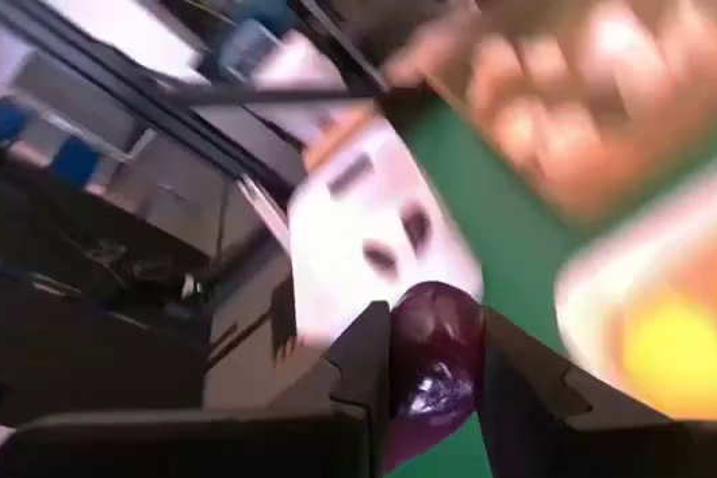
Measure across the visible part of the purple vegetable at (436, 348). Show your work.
Physical span ≈ 3.5 cm
Edges: (432, 445), (440, 283)
Apparent span = √((440 − 432)² + (445 − 283)²) = 162 px
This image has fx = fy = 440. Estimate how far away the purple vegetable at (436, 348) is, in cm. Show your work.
Depth = focal length × physical span / apparent span = 440 × 3.5 / 162 = 9.5 cm
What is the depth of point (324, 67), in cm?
219.5
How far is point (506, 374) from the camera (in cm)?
7.8
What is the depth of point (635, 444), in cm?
4.5
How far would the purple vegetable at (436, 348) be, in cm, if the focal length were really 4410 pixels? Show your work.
Depth = focal length × physical span / apparent span = 4410 × 3.5 / 162 = 95.3 cm
